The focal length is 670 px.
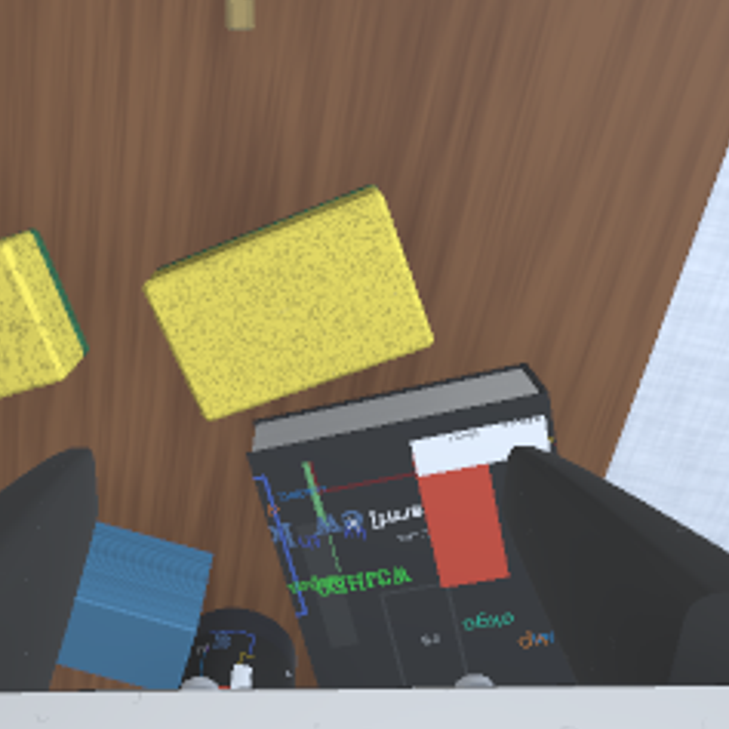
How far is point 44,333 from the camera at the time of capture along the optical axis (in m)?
0.24

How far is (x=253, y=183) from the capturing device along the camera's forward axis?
26.0 cm

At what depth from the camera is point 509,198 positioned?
271 mm

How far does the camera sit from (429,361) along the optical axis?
29.4cm

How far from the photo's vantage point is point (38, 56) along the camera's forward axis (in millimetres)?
235

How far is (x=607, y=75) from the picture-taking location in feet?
0.84

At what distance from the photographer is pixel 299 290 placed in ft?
0.82

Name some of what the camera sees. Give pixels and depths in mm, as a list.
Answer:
- sponge [290, 306]: 253 mm
- book [410, 533]: 291 mm
- block [133, 607]: 276 mm

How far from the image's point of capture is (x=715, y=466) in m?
0.32
